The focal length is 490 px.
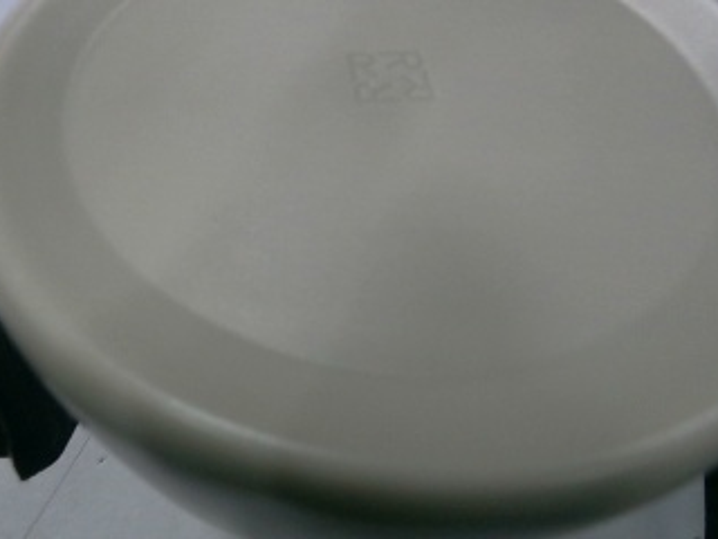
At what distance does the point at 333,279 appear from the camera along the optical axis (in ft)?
0.23

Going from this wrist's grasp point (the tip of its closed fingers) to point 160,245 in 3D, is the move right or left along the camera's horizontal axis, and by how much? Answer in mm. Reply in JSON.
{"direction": "left", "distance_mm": 25}

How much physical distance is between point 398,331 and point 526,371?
0.02 meters

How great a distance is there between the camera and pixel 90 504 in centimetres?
15.2

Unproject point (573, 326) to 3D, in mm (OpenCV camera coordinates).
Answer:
(30, 8, 72)

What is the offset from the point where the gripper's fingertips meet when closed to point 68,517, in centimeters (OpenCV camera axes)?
(-9.0, 8.5, 4.2)

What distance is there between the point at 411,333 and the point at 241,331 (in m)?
0.02

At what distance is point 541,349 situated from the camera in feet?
0.23

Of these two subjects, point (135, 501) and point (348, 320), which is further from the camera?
point (135, 501)

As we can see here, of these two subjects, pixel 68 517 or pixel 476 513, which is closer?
pixel 476 513

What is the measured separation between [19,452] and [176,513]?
0.304 feet

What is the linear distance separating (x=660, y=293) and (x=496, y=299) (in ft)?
0.08

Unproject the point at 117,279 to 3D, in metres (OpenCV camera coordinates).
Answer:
(-0.035, 0.001, 0.068)

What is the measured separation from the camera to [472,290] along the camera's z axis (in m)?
0.07

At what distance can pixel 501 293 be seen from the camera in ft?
0.24

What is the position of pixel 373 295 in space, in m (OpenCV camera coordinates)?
(0.002, 0.004, 0.071)

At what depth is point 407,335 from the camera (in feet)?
0.22

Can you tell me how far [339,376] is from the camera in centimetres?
6.4

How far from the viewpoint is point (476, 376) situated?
0.217 feet

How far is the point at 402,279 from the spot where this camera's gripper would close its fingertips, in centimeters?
3.7

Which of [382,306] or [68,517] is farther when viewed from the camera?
[68,517]

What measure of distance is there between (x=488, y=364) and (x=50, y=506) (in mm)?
159

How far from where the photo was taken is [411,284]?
72mm

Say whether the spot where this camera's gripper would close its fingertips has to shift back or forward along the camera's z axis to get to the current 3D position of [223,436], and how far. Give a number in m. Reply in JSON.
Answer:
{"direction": "back", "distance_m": 0.049}

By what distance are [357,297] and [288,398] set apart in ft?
0.06
